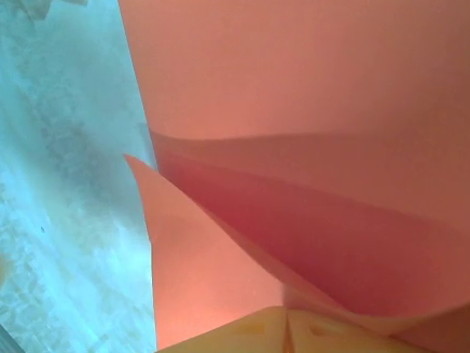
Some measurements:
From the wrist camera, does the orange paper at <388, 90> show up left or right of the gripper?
right
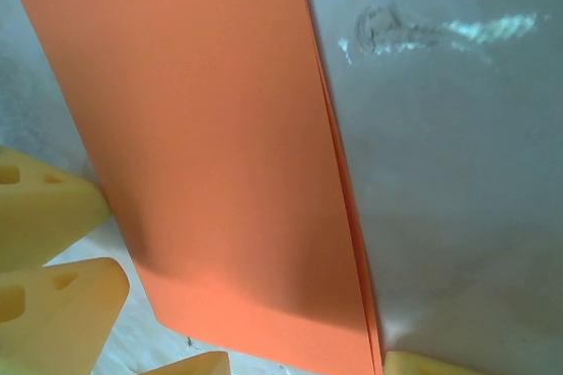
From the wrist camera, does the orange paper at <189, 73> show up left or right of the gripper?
left
